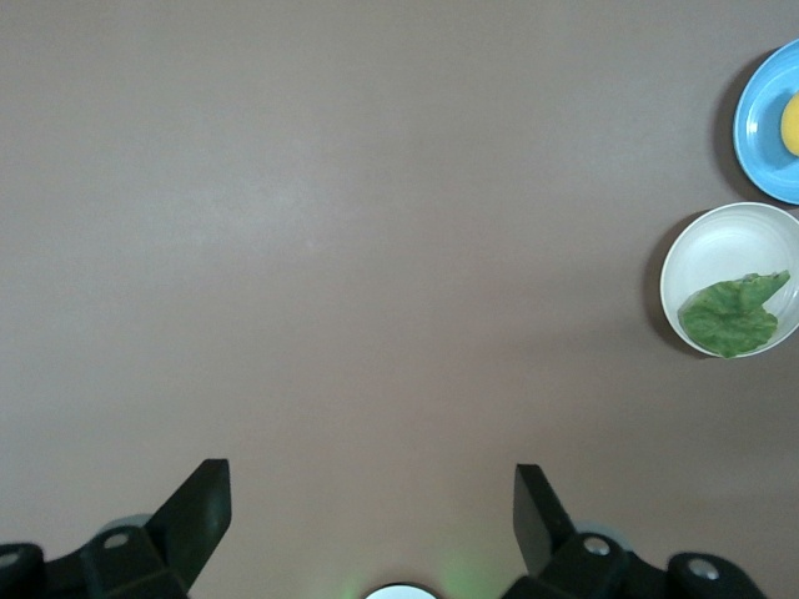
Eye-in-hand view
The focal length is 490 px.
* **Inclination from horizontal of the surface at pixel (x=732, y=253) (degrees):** 1 deg
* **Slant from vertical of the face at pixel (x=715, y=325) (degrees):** 83 deg
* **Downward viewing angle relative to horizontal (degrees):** 82 deg
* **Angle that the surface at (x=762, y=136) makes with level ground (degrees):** 1 deg
